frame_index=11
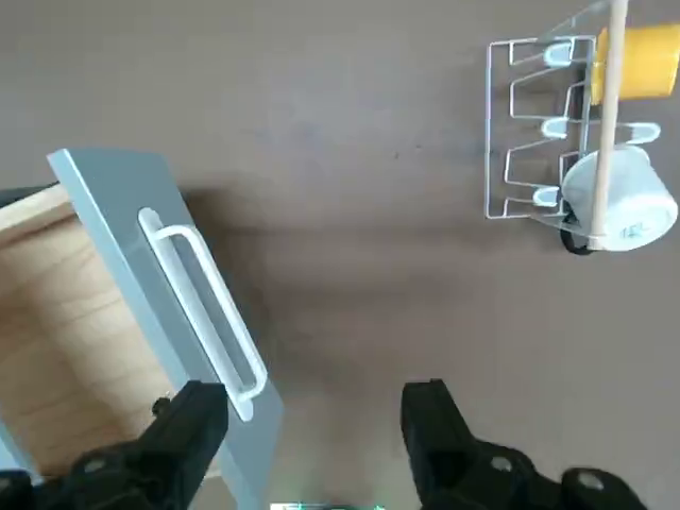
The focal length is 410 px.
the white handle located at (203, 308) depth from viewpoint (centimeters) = 36
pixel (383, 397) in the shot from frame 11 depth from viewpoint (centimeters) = 66
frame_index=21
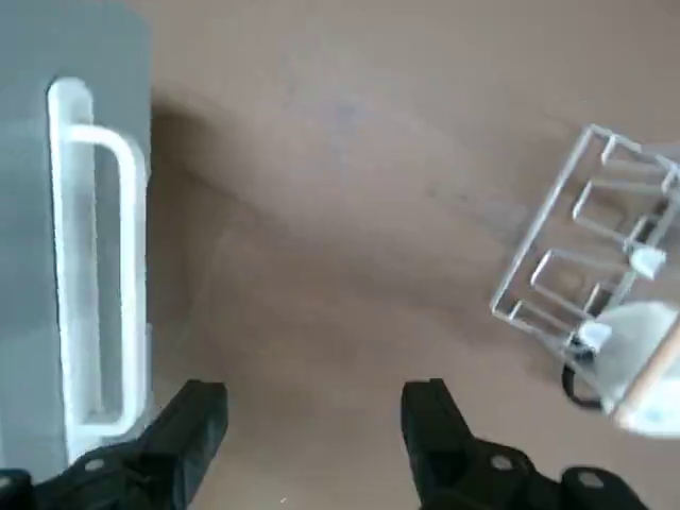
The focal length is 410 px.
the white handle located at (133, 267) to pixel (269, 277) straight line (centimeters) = 27
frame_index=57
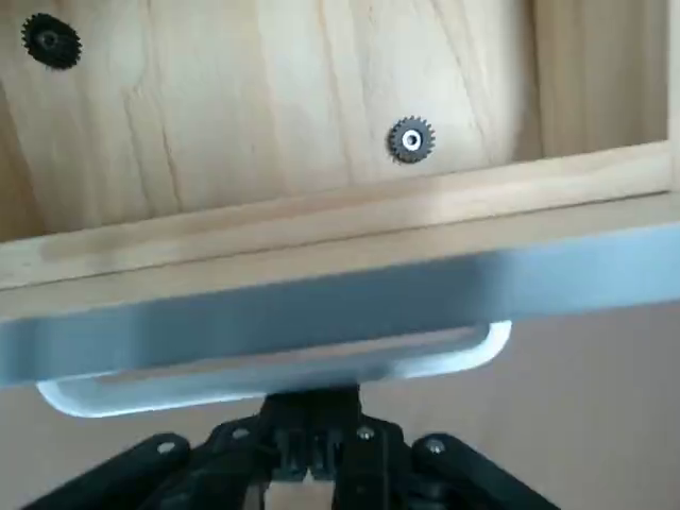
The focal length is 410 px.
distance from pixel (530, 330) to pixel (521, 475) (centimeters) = 16
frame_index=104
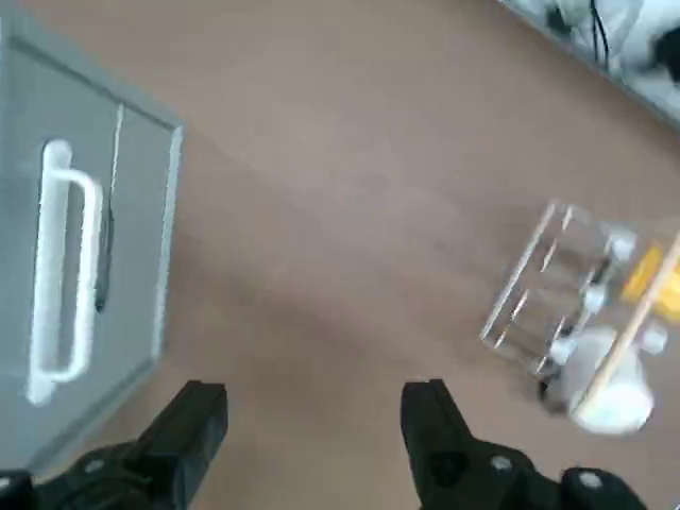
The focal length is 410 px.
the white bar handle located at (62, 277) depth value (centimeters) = 33
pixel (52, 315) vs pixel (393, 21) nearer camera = pixel (52, 315)
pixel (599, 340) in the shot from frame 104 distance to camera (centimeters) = 51
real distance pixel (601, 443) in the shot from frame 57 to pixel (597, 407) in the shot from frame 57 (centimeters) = 4
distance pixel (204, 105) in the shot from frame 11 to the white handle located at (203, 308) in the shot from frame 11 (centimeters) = 32
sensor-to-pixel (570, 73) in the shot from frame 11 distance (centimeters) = 53
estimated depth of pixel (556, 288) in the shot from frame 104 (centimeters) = 61
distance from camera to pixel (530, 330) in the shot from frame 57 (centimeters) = 40
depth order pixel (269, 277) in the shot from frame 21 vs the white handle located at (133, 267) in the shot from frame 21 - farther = pixel (269, 277) in the shot from frame 21
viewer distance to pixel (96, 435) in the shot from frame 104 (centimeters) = 60
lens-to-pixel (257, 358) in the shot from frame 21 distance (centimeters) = 50
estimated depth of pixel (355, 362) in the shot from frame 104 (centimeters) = 61
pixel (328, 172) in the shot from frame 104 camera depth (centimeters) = 57
